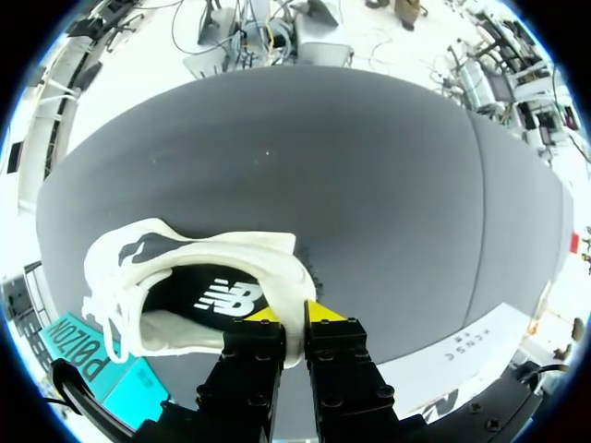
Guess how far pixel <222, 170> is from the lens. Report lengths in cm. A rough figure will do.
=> 18
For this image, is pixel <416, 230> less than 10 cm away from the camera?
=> No.
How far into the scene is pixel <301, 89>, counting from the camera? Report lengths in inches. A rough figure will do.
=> 7
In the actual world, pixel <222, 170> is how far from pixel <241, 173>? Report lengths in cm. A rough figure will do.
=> 2
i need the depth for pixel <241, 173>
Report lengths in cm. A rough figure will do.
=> 18
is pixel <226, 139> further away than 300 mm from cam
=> No.
